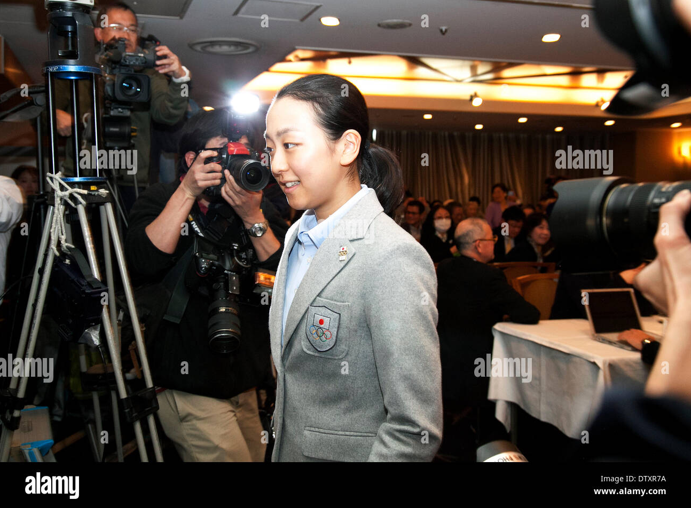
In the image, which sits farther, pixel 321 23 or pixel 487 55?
pixel 487 55

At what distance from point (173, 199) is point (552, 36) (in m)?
3.90

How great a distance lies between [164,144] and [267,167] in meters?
1.23

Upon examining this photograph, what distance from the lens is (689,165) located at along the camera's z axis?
9697 millimetres

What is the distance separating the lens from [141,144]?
2.17 m

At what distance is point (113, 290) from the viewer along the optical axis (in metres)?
1.55

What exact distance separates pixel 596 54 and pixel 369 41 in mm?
2065

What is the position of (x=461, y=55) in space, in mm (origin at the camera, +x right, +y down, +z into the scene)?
(1018, -1743, 4939)

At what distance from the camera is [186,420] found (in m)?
1.44

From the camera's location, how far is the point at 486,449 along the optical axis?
2.20 ft

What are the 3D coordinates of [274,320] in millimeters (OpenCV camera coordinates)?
(-133, 126, 1060)

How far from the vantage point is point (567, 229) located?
1.70 ft

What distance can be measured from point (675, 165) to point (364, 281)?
1064cm

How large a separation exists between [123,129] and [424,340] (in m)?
1.19

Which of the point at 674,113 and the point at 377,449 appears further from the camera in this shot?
the point at 674,113

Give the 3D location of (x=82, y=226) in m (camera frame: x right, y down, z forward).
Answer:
(-0.64, -0.07, 1.38)

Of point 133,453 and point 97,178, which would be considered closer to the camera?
point 97,178

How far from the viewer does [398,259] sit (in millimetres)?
886

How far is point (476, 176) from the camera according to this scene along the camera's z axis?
10.4m

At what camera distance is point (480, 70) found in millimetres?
7151

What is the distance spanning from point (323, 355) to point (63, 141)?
16.4 feet
